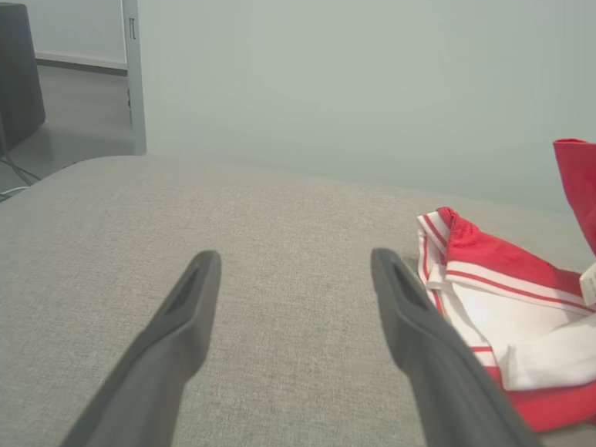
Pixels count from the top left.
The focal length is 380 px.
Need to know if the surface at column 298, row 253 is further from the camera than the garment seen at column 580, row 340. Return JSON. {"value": true}
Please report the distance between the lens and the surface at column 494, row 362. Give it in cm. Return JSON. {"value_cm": 21.3}
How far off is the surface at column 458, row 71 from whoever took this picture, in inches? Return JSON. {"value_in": 26.8}
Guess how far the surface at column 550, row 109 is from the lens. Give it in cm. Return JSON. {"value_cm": 70.0}
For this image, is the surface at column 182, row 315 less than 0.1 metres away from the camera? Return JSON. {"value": true}
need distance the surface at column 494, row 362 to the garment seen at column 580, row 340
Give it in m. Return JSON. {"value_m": 0.058}
